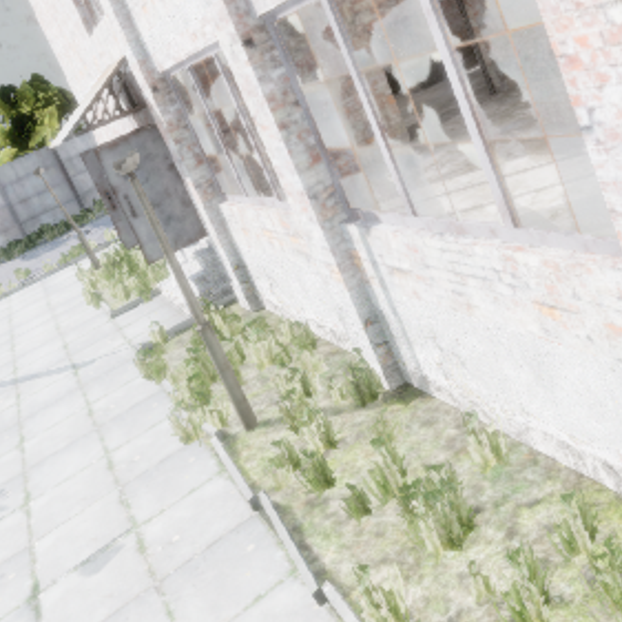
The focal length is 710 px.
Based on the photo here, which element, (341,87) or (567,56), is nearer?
(567,56)

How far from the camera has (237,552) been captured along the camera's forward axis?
6.59 m

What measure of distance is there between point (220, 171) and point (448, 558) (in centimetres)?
736

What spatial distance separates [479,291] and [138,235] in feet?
26.6

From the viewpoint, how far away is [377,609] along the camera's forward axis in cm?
507

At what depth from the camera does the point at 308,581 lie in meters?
5.70

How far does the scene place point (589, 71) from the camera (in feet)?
10.1

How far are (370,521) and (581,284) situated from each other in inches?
112

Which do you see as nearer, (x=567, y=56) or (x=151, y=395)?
(x=567, y=56)

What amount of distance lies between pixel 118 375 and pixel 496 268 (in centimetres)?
816

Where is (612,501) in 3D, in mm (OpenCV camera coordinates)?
(2109, 1263, 5269)

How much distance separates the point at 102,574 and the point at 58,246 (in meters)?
23.0

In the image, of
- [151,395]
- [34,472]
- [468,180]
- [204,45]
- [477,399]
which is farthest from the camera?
[151,395]

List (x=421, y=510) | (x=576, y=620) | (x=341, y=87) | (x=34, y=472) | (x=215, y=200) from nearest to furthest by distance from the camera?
(x=576, y=620)
(x=421, y=510)
(x=34, y=472)
(x=215, y=200)
(x=341, y=87)

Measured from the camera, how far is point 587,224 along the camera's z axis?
21.1 feet

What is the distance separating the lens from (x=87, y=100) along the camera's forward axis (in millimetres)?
12065

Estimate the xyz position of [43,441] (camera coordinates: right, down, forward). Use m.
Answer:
(-3.76, 1.70, 10.66)

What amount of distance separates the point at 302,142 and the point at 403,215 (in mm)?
1429

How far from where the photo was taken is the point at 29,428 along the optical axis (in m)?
11.4

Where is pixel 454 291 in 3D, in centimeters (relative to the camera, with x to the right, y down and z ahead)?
(117, -21, 581)

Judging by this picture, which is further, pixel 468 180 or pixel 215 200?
pixel 215 200

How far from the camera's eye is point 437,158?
1100 centimetres

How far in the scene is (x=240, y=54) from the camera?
661 cm
